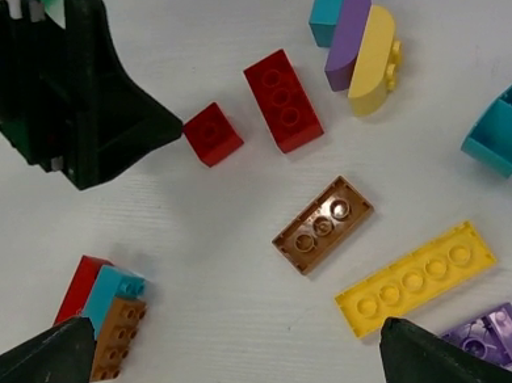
Is the red lego seen at (286,108) more than 20mm in width? Answer yes or no. Yes
Would you mind estimating how wide the brown lego seen at (336,213) is? Tell me briefly. Close to 32mm.
The red lego seen at (286,108): how long? Answer in a sentence. I'd put the red lego seen at (286,108) at 65mm.
how big is the brown lego seen at (336,213) lengthwise
Answer in a sentence. I'd guess 63mm.
Which of the purple brick seen at (496,337) and the red lego seen at (286,108) is the camera farther from? Answer in a sentence. The red lego is farther.
